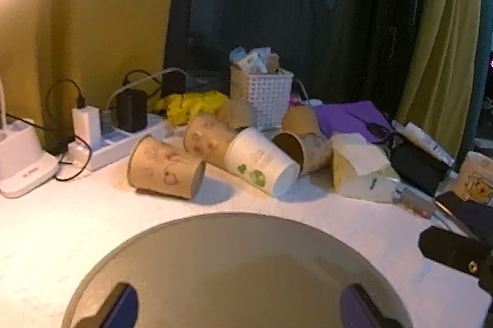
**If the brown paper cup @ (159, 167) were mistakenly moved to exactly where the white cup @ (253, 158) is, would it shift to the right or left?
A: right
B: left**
A

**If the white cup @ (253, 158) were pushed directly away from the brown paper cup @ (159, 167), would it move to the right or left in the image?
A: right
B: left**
A

